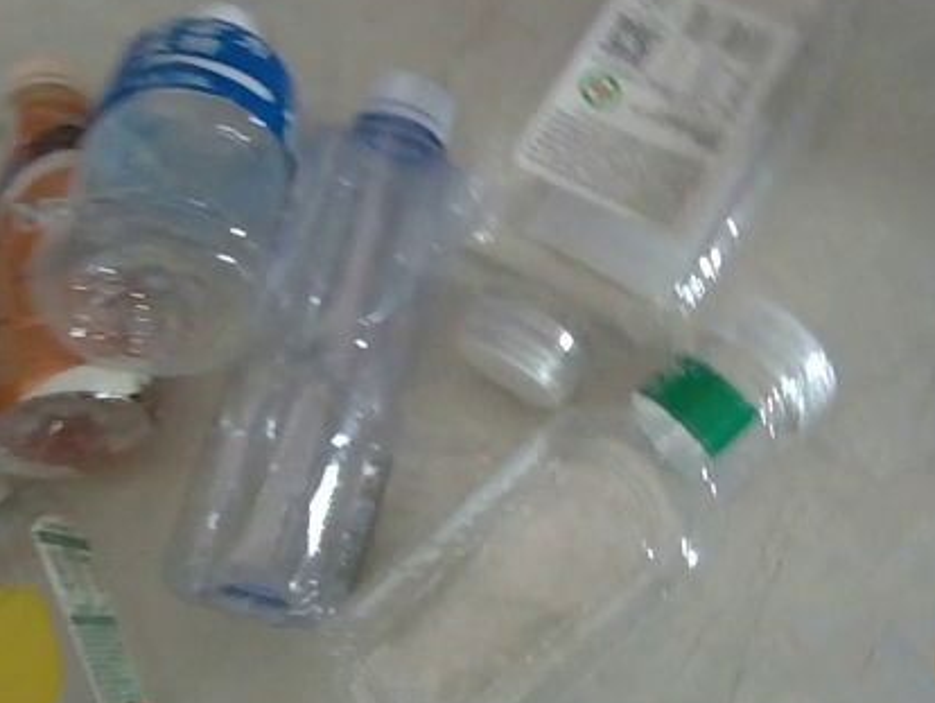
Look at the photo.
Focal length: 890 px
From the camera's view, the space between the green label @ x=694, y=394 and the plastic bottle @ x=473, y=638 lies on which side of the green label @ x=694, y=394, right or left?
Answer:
left
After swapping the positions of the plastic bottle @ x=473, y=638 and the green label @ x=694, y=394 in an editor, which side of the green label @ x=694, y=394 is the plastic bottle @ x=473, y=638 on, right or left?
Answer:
right
